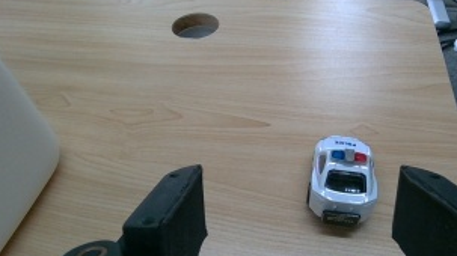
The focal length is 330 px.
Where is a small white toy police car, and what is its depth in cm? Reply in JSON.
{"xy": [343, 179], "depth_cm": 19.5}
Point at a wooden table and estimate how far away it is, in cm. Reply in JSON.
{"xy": [178, 103], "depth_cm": 27.7}
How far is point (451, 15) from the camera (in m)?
1.502
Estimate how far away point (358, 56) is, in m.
0.313
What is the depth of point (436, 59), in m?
0.308
